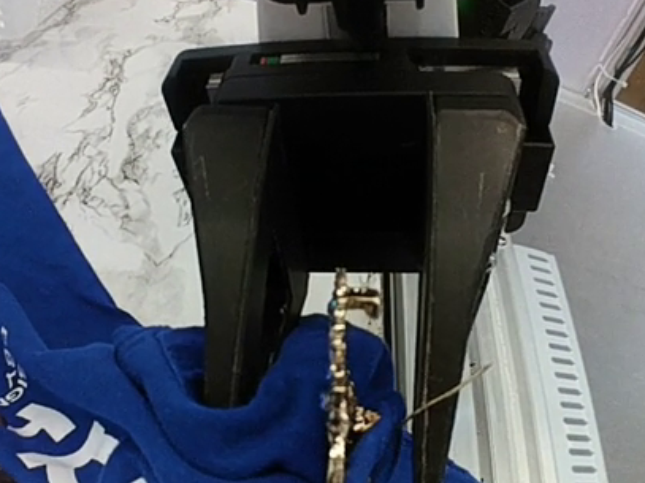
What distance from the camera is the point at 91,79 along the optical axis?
14.59 inches

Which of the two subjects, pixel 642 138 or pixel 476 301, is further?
pixel 642 138

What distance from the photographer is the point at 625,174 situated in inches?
19.77

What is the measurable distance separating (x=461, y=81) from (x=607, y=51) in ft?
1.924

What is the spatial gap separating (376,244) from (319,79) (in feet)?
0.173

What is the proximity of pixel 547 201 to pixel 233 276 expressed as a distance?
38.2cm

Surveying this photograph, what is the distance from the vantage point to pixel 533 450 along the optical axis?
10.29 inches

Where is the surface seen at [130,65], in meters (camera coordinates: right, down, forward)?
(-0.154, -0.140, 0.394)

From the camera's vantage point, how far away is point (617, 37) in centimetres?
55.3

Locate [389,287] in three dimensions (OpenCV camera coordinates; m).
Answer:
(0.039, 0.027, 0.309)

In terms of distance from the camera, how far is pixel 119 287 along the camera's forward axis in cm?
26.3

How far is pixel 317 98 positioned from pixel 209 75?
0.111 feet

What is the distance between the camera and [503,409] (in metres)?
0.275

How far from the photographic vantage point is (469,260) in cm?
10.1

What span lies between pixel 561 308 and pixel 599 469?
118mm

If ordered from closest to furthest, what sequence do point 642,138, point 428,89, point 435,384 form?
point 435,384 < point 428,89 < point 642,138

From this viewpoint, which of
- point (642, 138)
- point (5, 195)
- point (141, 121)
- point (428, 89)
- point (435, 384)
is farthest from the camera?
point (642, 138)

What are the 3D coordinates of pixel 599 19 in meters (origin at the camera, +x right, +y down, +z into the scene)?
(0.330, -0.264, 0.542)

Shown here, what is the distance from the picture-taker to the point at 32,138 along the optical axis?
12.39 inches

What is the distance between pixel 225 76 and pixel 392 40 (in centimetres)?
4.3

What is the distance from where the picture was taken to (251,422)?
0.090m

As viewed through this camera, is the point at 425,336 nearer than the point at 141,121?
Yes

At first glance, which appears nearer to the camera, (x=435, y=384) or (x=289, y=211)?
(x=435, y=384)
